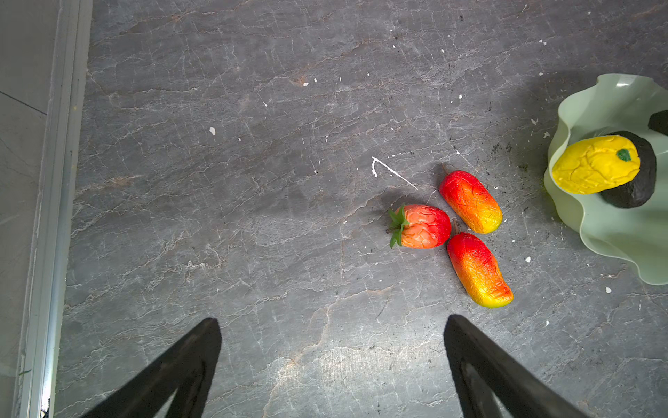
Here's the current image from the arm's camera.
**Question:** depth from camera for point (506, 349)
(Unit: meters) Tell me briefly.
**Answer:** Along the camera's viewing axis, point (506, 349) is 0.28 m out.

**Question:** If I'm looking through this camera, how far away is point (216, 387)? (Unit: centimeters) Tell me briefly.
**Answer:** Measured from the camera, point (216, 387) is 24 cm away.

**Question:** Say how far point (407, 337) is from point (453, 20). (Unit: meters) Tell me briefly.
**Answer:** The Euclidean distance from point (407, 337) to point (453, 20) measures 0.41 m.

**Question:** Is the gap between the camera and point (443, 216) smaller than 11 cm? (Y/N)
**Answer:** N

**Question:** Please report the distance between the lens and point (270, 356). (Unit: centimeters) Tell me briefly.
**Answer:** From the viewpoint of this photo, point (270, 356) is 25 cm away.

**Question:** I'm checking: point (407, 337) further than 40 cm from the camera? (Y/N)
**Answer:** N

